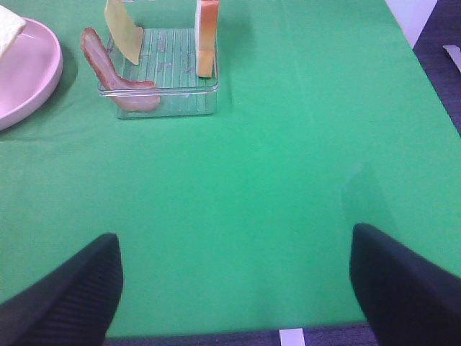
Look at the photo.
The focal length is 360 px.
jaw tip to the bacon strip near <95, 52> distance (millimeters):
338
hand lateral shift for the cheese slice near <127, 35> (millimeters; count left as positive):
+128
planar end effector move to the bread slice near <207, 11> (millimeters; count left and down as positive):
[+18, -82]
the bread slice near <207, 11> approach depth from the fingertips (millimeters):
317
